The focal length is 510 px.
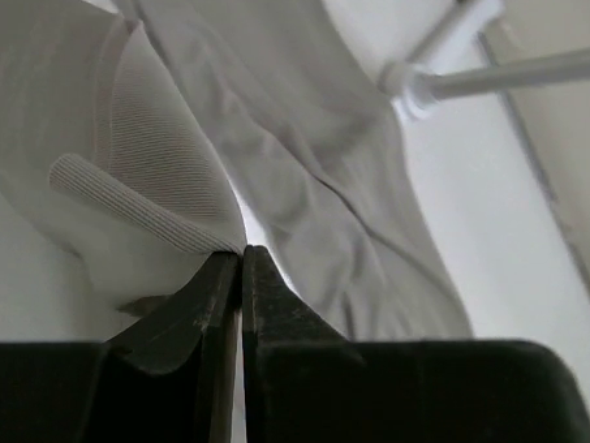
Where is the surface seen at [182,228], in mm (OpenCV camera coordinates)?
(-33, 2, 147)

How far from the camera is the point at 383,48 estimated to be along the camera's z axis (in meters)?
0.507

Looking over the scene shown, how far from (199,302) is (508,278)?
0.637 m

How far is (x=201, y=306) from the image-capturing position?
0.094 m

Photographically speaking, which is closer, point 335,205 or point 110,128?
point 110,128

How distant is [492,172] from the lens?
63.6 centimetres

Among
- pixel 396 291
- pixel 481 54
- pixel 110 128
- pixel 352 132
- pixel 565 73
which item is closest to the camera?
pixel 110 128

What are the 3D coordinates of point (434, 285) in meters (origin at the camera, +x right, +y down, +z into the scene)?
(0.151, 0.069, 0.568)

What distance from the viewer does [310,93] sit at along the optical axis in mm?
450

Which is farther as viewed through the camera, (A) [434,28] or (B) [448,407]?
(A) [434,28]

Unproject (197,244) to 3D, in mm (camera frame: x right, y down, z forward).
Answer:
(-28, 6, 145)

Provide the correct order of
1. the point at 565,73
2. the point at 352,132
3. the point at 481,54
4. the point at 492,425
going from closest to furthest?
the point at 492,425
the point at 565,73
the point at 352,132
the point at 481,54

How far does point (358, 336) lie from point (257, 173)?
18.6cm

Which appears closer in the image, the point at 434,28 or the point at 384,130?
the point at 384,130

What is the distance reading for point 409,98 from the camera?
19.42 inches

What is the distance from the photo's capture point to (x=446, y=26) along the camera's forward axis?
55.7 cm

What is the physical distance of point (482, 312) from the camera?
0.629 meters

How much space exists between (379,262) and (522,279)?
28.4 centimetres

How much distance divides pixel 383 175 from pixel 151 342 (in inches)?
17.47

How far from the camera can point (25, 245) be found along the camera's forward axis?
31.3 cm

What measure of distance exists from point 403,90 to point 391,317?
22.2cm

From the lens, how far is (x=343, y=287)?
18.38 inches

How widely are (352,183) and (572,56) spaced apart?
19.5 centimetres
